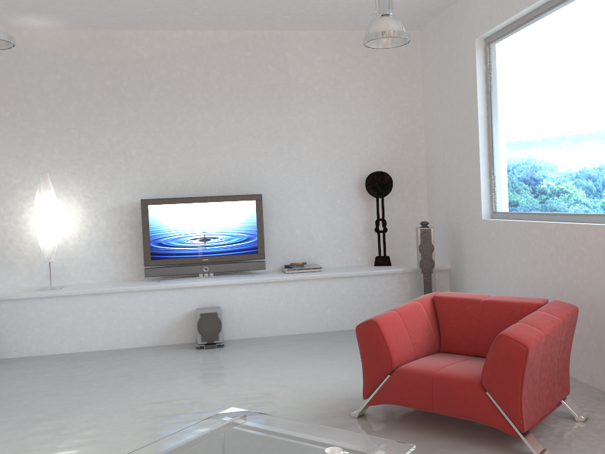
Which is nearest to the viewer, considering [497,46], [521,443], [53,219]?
[521,443]

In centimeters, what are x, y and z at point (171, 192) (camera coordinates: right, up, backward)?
(-152, 40, -713)

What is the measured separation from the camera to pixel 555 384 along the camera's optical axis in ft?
12.4

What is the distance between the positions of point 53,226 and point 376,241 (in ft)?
12.1

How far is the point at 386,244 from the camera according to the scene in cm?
758

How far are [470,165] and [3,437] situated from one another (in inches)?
190

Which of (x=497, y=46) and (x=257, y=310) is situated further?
(x=257, y=310)

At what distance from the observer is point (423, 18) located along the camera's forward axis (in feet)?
23.1

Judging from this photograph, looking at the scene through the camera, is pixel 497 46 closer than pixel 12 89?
Yes

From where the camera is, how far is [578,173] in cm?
478

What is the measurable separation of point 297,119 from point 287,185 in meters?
0.80

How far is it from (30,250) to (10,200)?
0.60 m

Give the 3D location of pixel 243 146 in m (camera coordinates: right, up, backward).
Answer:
(-0.70, 0.95, -7.25)

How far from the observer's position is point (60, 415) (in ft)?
14.7

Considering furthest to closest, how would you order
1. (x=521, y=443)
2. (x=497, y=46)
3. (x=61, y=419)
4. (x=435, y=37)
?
(x=435, y=37), (x=497, y=46), (x=61, y=419), (x=521, y=443)

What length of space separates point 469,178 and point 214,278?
2.97 m

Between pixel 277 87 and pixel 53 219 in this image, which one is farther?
pixel 277 87

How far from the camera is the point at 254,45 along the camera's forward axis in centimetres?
723

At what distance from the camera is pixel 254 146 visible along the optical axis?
7.28 m

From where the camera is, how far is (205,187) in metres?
7.20

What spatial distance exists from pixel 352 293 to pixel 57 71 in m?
4.14

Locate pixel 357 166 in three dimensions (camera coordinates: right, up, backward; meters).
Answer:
(0.67, 0.74, -7.49)

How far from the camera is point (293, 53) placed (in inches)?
288
